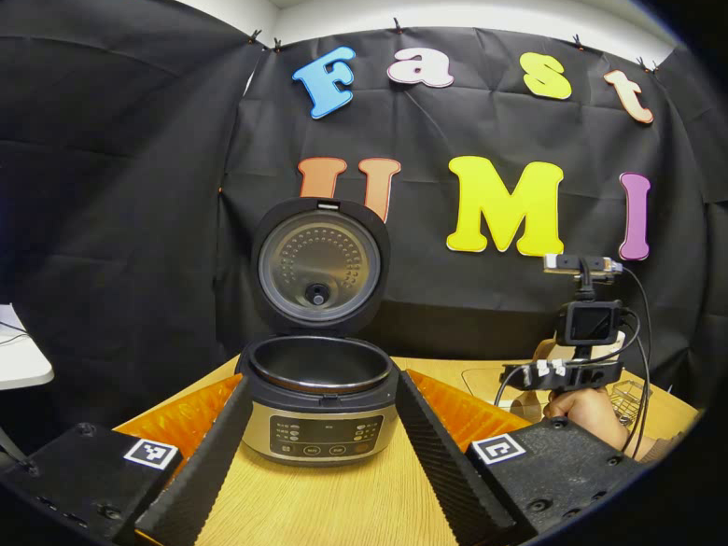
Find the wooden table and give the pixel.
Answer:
(329, 511)

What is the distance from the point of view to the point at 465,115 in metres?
0.699

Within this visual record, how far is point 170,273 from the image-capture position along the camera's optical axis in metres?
0.734

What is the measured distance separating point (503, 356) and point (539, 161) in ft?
2.031

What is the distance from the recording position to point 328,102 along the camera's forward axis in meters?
0.818

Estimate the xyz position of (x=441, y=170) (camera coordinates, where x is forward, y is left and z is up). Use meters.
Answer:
(0.735, -0.217, 0.307)

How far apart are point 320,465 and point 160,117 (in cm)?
100.5

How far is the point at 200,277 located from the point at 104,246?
13.03 inches

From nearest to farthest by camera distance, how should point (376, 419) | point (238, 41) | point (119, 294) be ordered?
point (376, 419) < point (119, 294) < point (238, 41)

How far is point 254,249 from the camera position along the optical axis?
1.297 feet

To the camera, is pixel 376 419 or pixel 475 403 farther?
pixel 376 419

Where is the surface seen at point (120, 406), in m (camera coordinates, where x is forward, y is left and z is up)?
(0.584, 0.713, -0.492)

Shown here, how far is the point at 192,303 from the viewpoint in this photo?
80.6 cm

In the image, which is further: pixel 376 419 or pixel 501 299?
pixel 501 299

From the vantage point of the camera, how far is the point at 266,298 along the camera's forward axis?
416 millimetres

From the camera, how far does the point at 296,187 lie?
2.695 feet

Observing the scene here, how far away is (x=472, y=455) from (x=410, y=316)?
713 millimetres

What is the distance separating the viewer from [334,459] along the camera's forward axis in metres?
0.267

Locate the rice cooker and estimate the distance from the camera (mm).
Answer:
(317, 410), 254 mm
